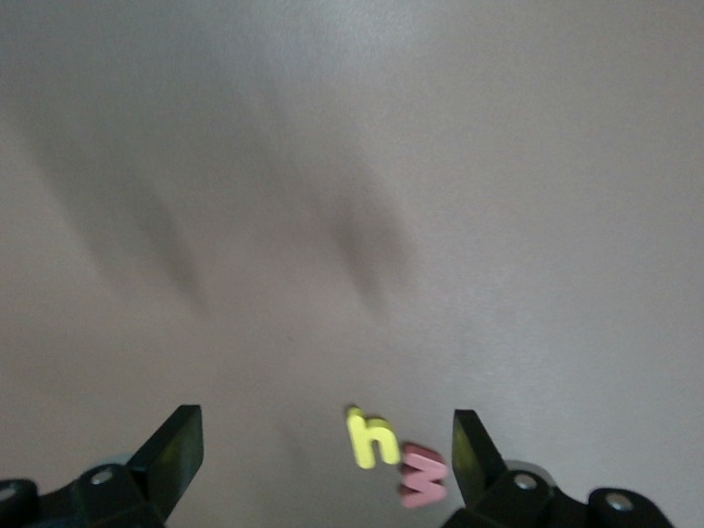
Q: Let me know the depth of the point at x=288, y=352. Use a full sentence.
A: The point at x=288, y=352 appears at a camera distance of 234 millimetres.
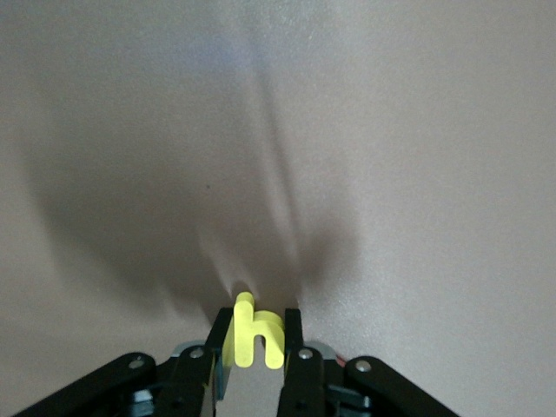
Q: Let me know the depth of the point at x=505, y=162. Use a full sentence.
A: The point at x=505, y=162 appears at a camera distance of 144 millimetres.
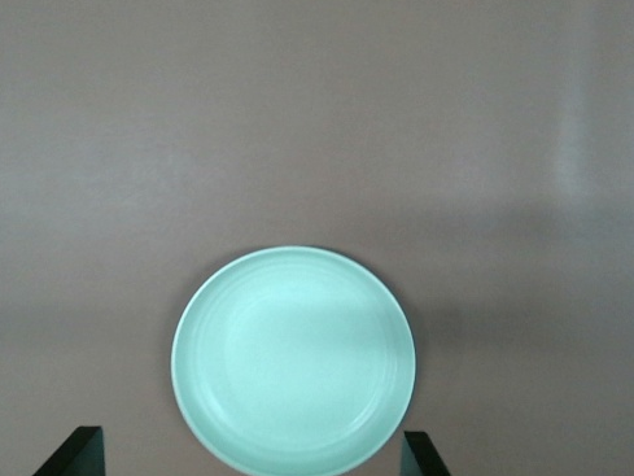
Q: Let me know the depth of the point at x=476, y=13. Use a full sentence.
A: The point at x=476, y=13 appears at a camera distance of 422 millimetres.
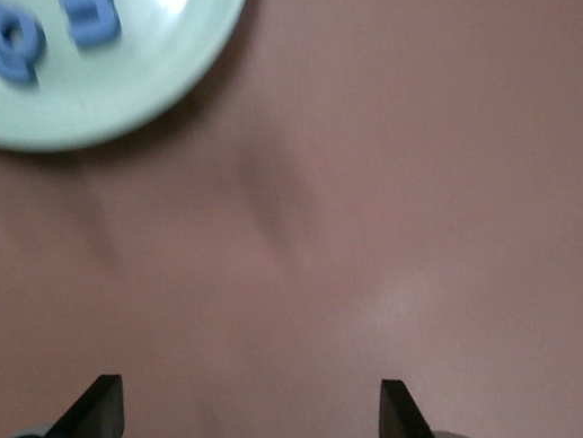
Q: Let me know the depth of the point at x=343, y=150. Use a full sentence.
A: The point at x=343, y=150 appears at a camera distance of 233 millimetres.
